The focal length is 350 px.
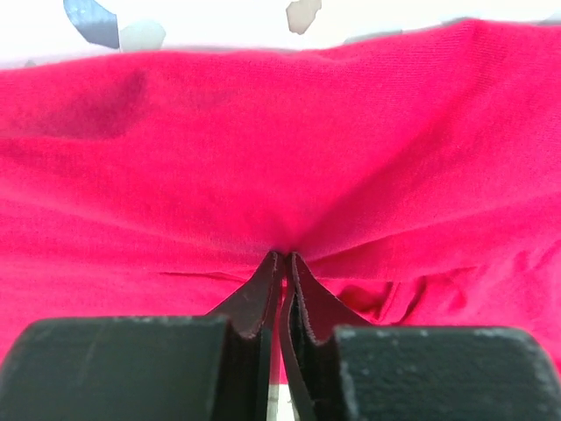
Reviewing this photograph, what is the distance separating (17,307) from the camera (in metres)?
0.165

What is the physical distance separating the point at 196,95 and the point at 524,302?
186mm

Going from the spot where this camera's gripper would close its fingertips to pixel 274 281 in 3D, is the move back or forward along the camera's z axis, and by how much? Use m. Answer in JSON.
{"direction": "back", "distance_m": 0.045}

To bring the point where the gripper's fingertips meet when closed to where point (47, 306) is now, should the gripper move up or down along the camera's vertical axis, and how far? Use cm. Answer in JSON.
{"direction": "down", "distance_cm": 2.6}

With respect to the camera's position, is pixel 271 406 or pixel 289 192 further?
pixel 289 192

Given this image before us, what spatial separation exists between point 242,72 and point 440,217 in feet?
0.300

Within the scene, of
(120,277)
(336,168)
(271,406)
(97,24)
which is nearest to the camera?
(271,406)

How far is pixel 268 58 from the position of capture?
0.097 meters

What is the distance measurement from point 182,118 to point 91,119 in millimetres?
29

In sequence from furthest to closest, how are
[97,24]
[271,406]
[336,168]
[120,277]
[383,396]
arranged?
[120,277] → [336,168] → [97,24] → [271,406] → [383,396]

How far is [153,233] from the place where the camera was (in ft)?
0.448

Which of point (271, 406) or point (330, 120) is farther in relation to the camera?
point (330, 120)

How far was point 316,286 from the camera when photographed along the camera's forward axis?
101mm

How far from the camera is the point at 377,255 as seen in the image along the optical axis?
15.0 cm

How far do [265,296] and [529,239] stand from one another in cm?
12.3

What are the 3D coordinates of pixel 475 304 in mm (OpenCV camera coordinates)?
(95, 45, 173)

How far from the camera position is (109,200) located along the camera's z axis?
12.4cm

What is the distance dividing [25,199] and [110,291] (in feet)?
0.199

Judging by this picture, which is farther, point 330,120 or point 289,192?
point 289,192

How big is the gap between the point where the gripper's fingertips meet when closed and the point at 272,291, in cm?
5.3

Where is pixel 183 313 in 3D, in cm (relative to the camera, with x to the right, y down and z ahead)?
(-5.3, 5.0, 17.5)

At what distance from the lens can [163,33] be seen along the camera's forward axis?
96 millimetres

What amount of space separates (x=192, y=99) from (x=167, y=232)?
0.184ft

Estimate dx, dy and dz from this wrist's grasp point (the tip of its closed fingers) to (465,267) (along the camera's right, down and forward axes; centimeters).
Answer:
(8.2, 0.5, 0.6)

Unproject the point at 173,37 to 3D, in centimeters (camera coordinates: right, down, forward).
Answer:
(-3.2, -5.1, 9.7)

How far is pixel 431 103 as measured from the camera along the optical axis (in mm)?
111

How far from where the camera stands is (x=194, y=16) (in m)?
0.094
